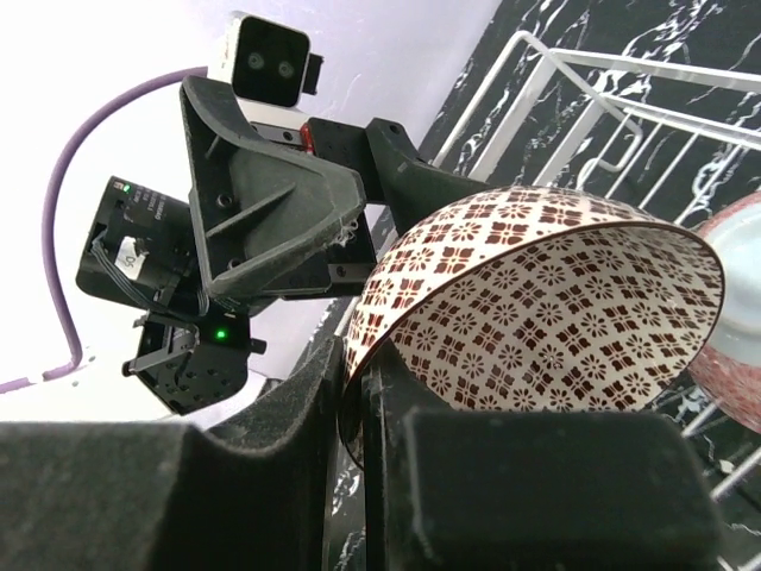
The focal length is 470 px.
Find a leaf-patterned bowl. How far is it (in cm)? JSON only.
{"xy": [527, 297], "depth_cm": 17.5}
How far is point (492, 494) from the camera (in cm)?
3.1
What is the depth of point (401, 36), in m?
0.585
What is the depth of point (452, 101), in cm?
60.1
